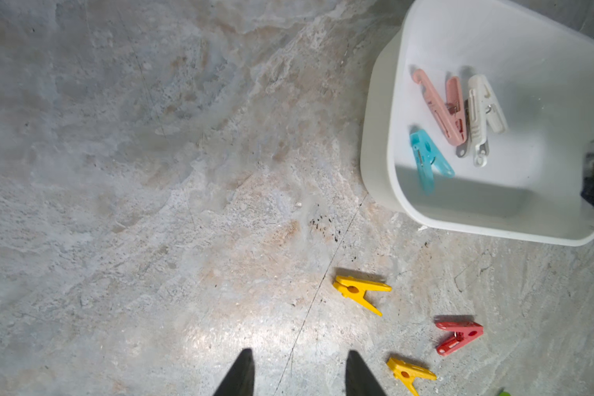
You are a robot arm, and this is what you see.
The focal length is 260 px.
- Does pointing the jaws straight at the pink clothespin seen at (449,113) require an upward or a downward shift in the gripper camera image?
[A] up [B] down
- [A] up
- Lateral shift needed to align the end effector with the pink clothespin seen at (449,113)?
[A] 15.0 centimetres left [B] 15.0 centimetres right
- [B] 15.0 centimetres right
- Would the gripper have to move left or right to meet the white clothespin seen at (485,111)?
[A] right [B] left
- [A] right
- From the hand camera, give the white clothespin seen at (485,111)'s vertical offset from the gripper centerline.
[A] 5.3 centimetres down [B] 5.3 centimetres up
- [B] 5.3 centimetres up
- Work out how far the gripper fingertips are from the yellow clothespin seen at (352,287).
[A] 30.5 centimetres [B] 4.2 centimetres [C] 8.2 centimetres [D] 15.8 centimetres
- [D] 15.8 centimetres
- How far does the arm still need to advance before the fingertips are even with the white clothespin seen at (485,111)?
[A] 79.6 centimetres [B] 50.5 centimetres [C] 20.4 centimetres [D] 32.1 centimetres
- [C] 20.4 centimetres
